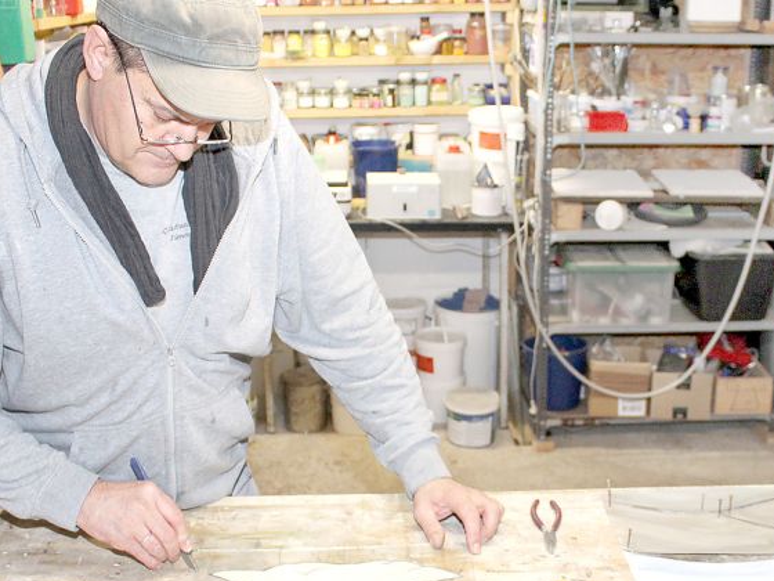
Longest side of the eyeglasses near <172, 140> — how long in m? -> 0.15 m.
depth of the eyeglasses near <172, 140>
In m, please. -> 2.13 m.
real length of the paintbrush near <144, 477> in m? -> 0.19 m.
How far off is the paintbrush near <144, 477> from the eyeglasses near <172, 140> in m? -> 0.52 m.
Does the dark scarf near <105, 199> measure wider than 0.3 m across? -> No.
